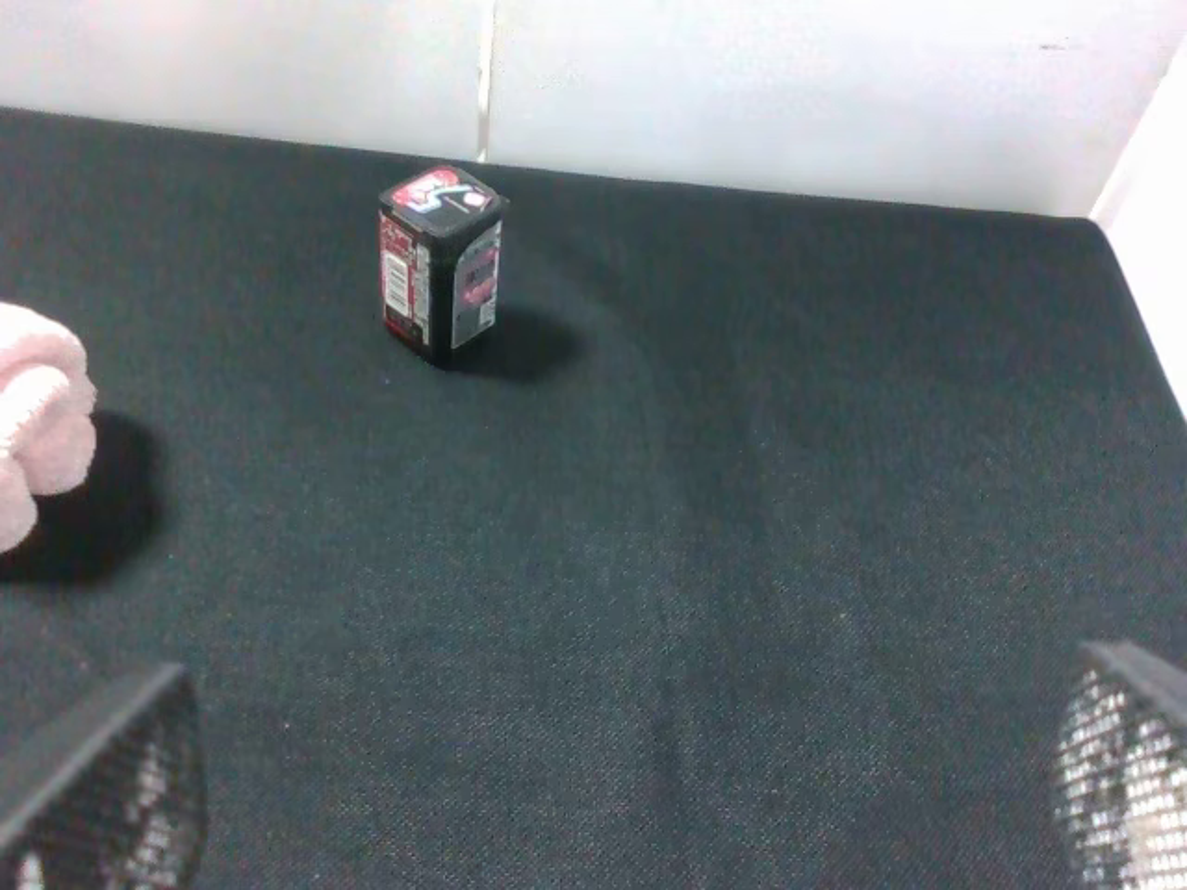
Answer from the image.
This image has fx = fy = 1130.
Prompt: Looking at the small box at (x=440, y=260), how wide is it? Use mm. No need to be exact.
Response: approximately 53 mm

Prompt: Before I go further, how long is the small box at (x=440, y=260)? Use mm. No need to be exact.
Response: approximately 88 mm

